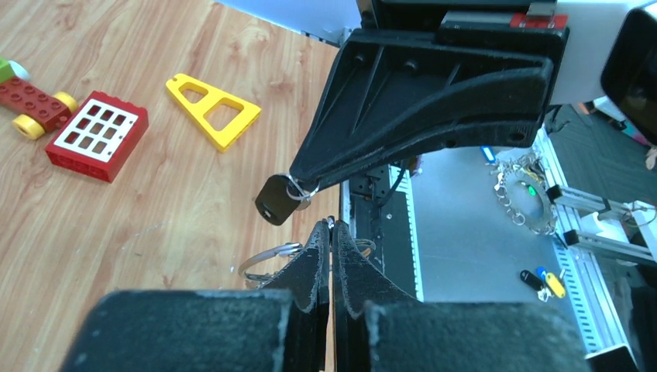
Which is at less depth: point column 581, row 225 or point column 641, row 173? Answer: Point column 581, row 225.
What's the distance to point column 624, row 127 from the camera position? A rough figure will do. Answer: Around 3244 mm.
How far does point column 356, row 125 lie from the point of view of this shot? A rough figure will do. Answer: Around 167 mm.
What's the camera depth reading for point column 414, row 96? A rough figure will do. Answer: Around 162 mm.
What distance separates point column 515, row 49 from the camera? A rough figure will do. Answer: Around 137 mm.
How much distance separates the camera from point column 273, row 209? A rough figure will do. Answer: Around 190 mm.
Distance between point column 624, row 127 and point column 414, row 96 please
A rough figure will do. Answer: Around 4204 mm.
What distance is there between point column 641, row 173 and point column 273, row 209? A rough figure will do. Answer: Around 3907 mm.
